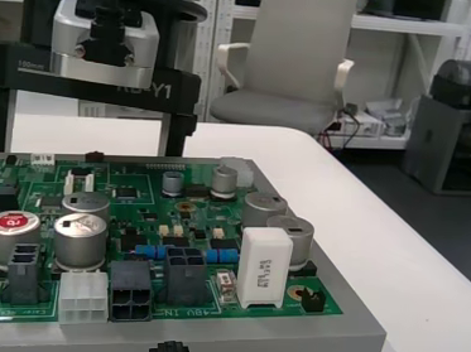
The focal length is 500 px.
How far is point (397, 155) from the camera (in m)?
2.850
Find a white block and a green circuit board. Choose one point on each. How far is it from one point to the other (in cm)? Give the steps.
White block: pixel (264, 261), depth ≈ 15.4 cm
Green circuit board: pixel (138, 205), depth ≈ 22.0 cm
Gap across the image ≈ 4.9 cm
Depth gap = 22.0 - 15.4 = 6.6 cm
Distance = √(gap across the image² + depth gap²) = √(4.9² + 6.6²) = 8.2 cm
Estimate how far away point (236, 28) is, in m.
2.456
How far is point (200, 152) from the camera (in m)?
0.749
